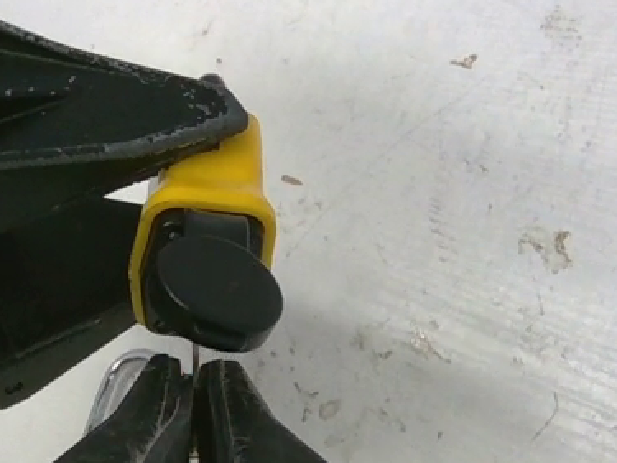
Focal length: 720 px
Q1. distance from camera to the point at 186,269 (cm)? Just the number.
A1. 13.3

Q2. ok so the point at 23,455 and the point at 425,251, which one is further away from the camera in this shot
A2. point at 23,455

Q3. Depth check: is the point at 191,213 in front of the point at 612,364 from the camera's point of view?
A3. Yes

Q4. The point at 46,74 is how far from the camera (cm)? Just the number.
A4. 15.3

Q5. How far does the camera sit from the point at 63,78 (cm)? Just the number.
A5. 15.3

